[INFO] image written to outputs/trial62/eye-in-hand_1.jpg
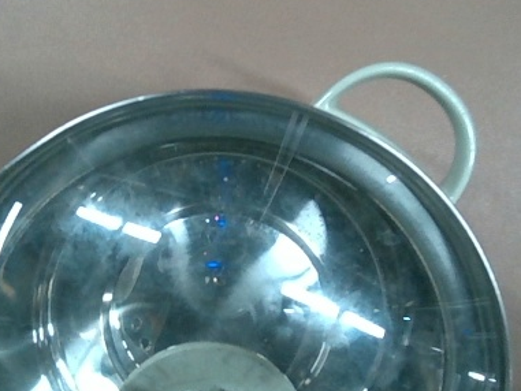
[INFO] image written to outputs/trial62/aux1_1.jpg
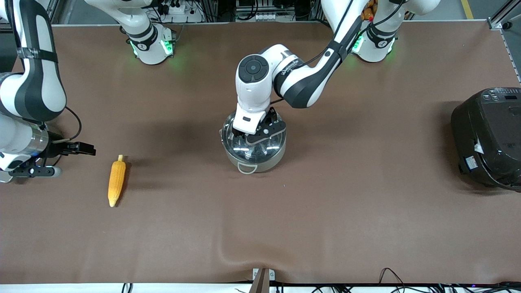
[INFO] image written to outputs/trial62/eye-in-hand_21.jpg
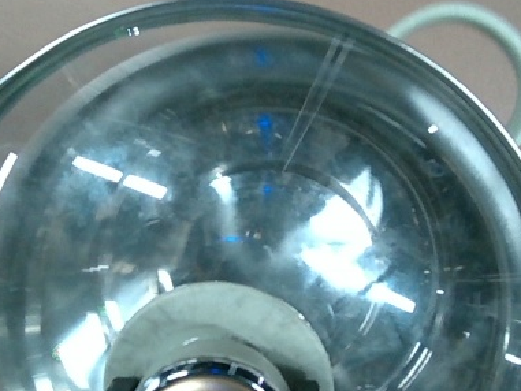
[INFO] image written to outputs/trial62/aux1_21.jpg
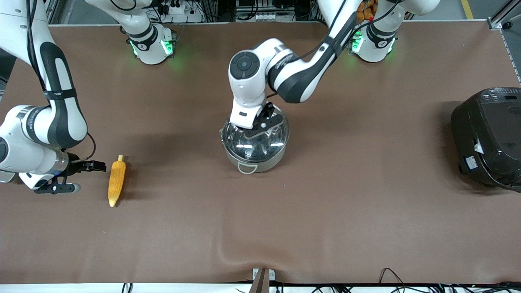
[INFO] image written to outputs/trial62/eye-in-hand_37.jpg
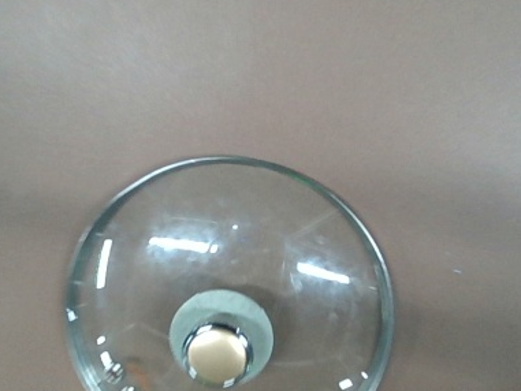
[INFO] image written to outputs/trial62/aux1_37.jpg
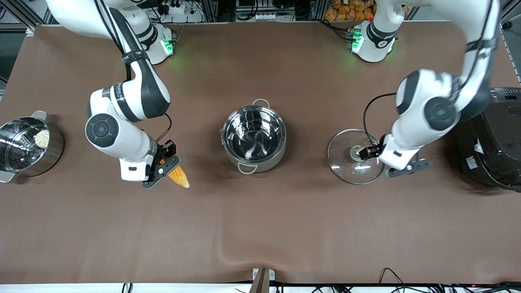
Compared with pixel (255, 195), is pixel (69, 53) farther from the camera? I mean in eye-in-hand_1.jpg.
Yes
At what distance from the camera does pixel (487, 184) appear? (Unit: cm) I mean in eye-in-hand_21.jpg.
17.6 cm
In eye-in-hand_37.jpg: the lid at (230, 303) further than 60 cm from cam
No
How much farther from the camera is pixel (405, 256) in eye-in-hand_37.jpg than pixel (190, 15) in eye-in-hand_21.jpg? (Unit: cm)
21.7 cm
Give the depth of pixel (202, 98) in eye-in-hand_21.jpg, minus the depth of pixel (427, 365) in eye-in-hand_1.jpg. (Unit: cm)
-6.0 cm
